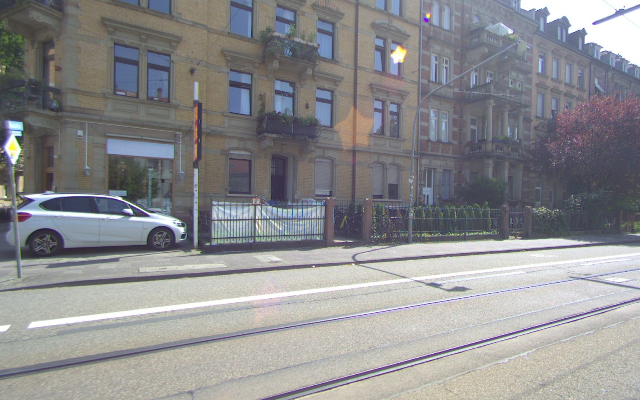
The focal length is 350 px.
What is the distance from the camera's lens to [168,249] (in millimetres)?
10078

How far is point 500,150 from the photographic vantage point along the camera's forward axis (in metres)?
23.6

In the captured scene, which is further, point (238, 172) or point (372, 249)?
point (238, 172)

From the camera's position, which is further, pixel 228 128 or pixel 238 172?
pixel 238 172

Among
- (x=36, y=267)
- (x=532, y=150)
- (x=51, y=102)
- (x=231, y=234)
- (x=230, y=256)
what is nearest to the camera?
(x=36, y=267)

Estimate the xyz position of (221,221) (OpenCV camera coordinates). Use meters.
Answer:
(-2.92, 0.63, 10.52)

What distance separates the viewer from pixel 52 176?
52.4ft

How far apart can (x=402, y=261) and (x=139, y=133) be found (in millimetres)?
11714

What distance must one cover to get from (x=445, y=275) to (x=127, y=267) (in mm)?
6832

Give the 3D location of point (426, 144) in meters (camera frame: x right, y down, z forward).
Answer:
(7.01, -3.49, 22.90)

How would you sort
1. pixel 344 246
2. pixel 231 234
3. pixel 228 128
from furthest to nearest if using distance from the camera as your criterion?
pixel 228 128, pixel 344 246, pixel 231 234

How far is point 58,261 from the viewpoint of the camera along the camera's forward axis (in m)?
8.08

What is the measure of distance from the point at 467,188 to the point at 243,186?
13033 mm

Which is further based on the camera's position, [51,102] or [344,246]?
[51,102]

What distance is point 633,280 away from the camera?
281 inches

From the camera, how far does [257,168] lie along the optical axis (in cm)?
1727

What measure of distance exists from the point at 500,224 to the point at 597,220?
10.3 m

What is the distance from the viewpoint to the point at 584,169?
21.8 m

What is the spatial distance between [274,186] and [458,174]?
13.2m

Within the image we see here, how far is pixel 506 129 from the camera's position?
1088 inches

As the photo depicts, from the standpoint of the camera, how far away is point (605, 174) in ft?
74.5

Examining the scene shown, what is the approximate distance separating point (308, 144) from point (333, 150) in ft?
7.35

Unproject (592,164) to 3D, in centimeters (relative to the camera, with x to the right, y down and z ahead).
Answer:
(1644, -205, 2095)
